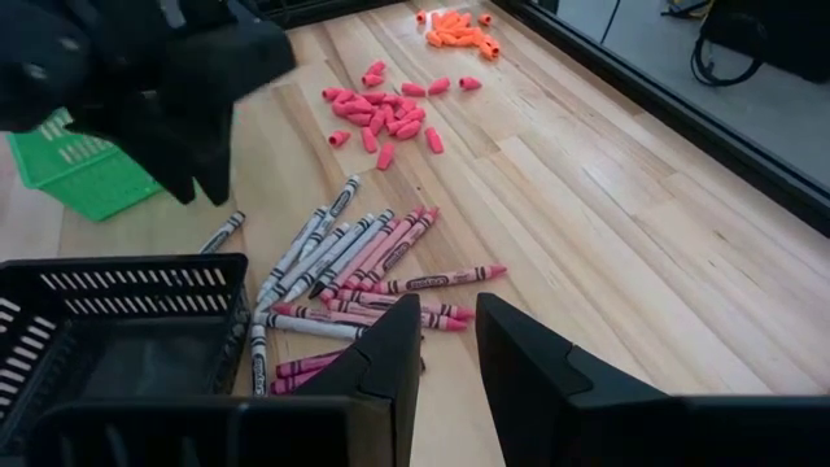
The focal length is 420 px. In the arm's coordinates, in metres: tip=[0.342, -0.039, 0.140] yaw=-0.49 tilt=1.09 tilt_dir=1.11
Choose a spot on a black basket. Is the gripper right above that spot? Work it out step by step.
Black basket: at (125, 326)
Where the gripper would land: (449, 461)
Error right in the image ~ -0.213 m
Error up in the image ~ 0.083 m
Image right, in the arm's axes = (cos(yaw), sin(yaw)) = (cos(-0.49), sin(-0.49)) = (0.882, -0.471)
Image up, in the arm's axes = (-sin(yaw), cos(yaw)) = (0.471, 0.882)
Move = error right * image right + error up * image up = -0.213 * (0.882, -0.471) + 0.083 * (0.471, 0.882) = (-0.149, 0.174) m
Goal = tip + move = (0.342, -0.039) + (-0.149, 0.174) = (0.193, 0.135) m
Distance to move = sqrt((-0.149)**2 + 0.174**2) = 0.229 m
Lined up (within 0.02 m)? 0.229 >= 0.02, so no
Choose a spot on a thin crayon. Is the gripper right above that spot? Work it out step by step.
Thin crayon: at (391, 258)
Where the gripper would land: (449, 461)
Error right in the image ~ -0.035 m
Error up in the image ~ 0.132 m
Image right, in the arm's axes = (cos(yaw), sin(yaw)) = (cos(-0.49), sin(-0.49)) = (0.882, -0.471)
Image up, in the arm's axes = (-sin(yaw), cos(yaw)) = (0.471, 0.882)
Move = error right * image right + error up * image up = -0.035 * (0.882, -0.471) + 0.132 * (0.471, 0.882) = (0.031, 0.133) m
Goal = tip + move = (0.342, -0.039) + (0.031, 0.133) = (0.373, 0.094) m
Distance to move = sqrt(0.031**2 + 0.133**2) = 0.137 m
Lined up (within 0.02 m)? 0.137 >= 0.02, so no
